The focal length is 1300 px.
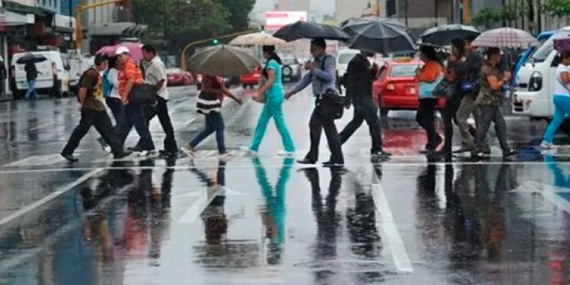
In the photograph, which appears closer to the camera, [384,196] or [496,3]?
[384,196]

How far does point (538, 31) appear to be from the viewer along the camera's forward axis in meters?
51.8

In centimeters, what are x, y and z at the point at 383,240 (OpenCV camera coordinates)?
(81, 80, 1067)

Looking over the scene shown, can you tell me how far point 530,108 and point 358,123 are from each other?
4329 mm

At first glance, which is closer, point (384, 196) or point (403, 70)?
point (384, 196)

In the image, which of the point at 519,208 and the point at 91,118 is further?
the point at 91,118

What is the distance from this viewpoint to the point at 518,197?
526 inches

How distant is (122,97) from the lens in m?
18.8

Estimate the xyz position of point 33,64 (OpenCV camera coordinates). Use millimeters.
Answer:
(-9658, -2978, 49876)

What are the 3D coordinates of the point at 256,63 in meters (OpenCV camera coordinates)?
(-0.43, -1.18, 19.28)

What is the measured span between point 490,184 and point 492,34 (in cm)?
615

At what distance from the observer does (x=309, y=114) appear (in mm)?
30594

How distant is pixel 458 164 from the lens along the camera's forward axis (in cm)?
1680

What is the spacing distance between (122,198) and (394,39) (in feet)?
20.9

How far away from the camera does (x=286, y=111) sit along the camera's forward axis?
3228cm

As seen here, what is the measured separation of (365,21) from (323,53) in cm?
241

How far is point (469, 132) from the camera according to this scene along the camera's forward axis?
18563 millimetres

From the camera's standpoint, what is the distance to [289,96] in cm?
1784

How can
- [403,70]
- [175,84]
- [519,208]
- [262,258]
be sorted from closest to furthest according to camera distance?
[262,258]
[519,208]
[403,70]
[175,84]

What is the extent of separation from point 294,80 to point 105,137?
1985 inches

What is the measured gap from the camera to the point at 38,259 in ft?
32.9

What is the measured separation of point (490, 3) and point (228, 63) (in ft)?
181

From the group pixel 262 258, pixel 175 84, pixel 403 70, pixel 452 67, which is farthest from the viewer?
pixel 175 84
